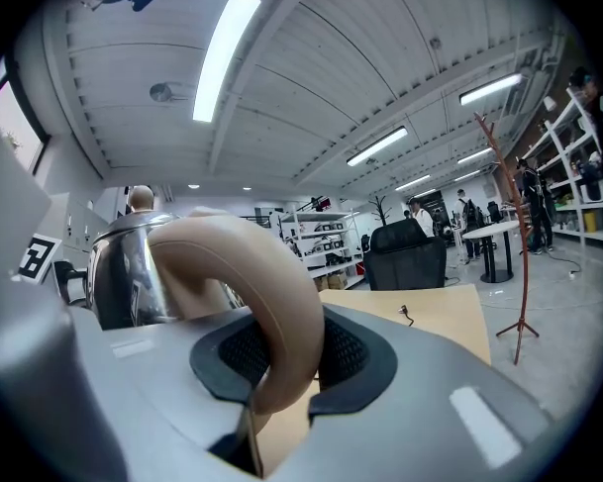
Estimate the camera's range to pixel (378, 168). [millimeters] Roughly 2474 mm.
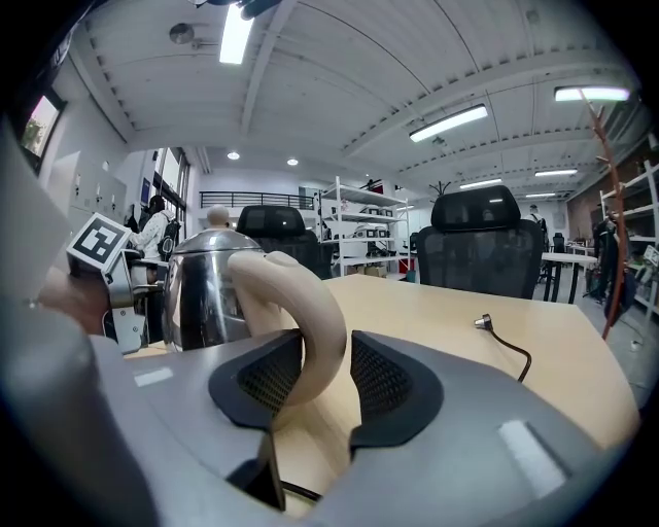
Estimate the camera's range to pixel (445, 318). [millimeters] Roughly 220 mm.
